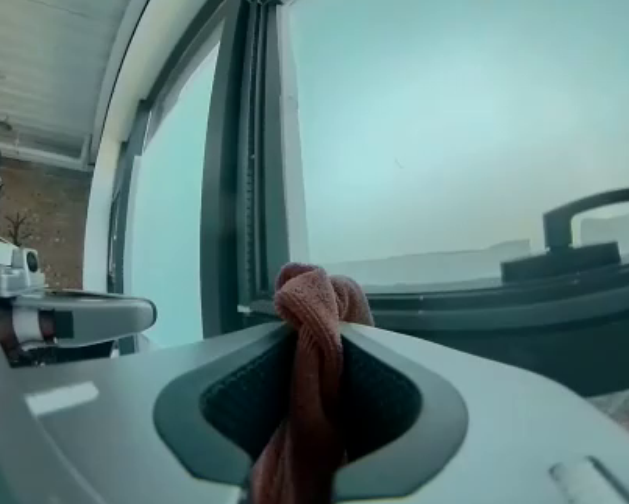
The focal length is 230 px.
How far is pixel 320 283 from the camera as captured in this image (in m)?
0.104

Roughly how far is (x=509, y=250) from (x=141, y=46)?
2.129 m

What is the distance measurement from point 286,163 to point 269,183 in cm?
6.4

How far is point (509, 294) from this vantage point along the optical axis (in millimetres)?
172

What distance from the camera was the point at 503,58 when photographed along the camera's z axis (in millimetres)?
184

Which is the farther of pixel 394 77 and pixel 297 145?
pixel 297 145

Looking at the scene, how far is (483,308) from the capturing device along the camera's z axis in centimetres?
18.3

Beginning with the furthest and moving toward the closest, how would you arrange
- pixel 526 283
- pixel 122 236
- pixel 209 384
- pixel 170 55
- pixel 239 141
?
pixel 122 236
pixel 170 55
pixel 239 141
pixel 526 283
pixel 209 384

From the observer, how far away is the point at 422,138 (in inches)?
10.61

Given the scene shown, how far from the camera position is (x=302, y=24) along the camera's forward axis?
1.323ft

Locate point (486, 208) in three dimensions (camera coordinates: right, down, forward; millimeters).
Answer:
(194, -43, 229)

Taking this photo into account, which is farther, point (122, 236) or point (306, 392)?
point (122, 236)

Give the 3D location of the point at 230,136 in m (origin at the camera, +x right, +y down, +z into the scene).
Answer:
(-0.160, -0.212, 0.393)

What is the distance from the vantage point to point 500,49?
183mm

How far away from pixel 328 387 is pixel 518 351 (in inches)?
7.24

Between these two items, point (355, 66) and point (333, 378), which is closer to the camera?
point (333, 378)

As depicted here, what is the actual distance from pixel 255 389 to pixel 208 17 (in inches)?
70.79

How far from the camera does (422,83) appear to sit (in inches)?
10.19

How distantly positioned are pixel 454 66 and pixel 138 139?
7.566 feet

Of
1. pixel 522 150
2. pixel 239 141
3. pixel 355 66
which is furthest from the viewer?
pixel 239 141

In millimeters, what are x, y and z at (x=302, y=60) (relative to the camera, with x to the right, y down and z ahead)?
(-29, -411, 406)

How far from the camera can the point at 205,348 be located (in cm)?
7.6

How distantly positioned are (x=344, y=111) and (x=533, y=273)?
34.7cm
